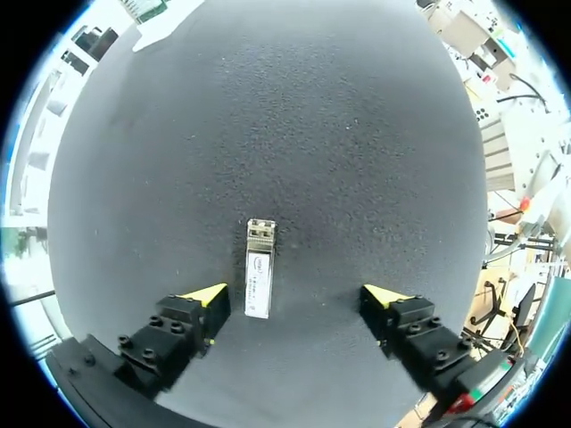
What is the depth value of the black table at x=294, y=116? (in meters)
0.101 m.
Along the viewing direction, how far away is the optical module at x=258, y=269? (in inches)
3.6 in.
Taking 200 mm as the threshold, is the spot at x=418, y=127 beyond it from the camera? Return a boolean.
False
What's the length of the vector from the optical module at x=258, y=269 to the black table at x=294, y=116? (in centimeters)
9.0 cm.
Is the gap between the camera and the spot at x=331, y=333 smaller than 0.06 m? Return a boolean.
False
